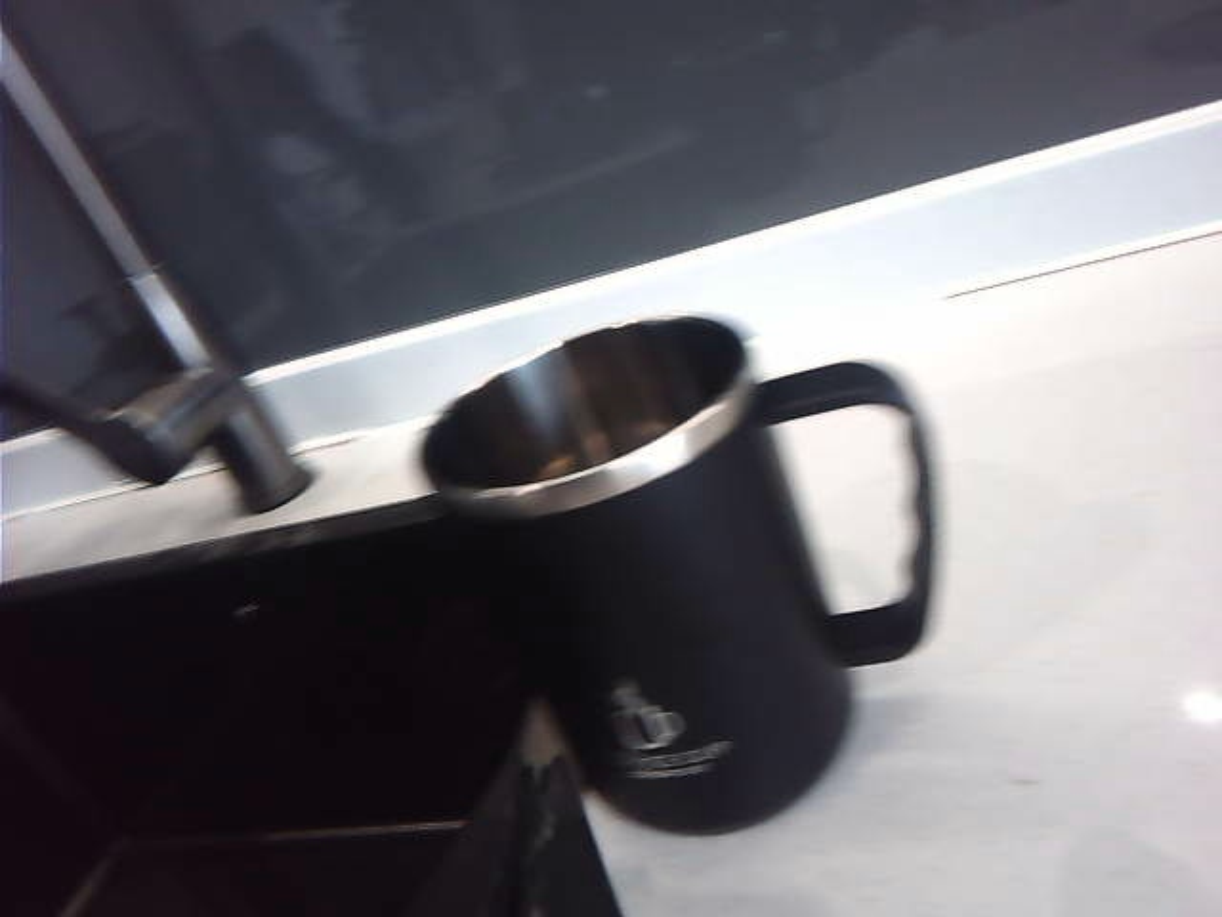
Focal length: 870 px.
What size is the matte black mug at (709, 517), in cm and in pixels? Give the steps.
Actual size ~ 12.0 cm
Edges: (611, 330), (833, 752)
Size in the image = sqrt((833 - 611)**2 + (752 - 330)**2) = 477 px
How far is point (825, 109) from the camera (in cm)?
43.3
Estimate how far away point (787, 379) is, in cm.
19.6
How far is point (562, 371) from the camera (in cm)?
22.6
